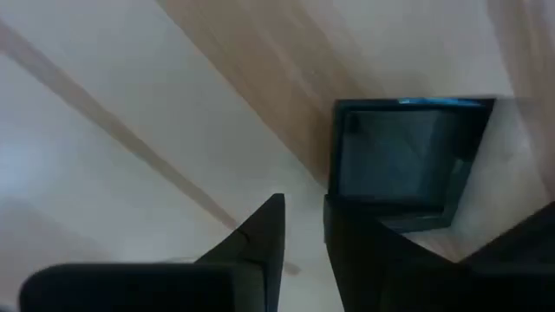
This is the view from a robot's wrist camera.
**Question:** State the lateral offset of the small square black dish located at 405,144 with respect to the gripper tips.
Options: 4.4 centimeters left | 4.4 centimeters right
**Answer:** 4.4 centimeters right

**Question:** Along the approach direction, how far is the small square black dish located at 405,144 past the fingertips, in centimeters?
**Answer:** 1.9 centimeters.

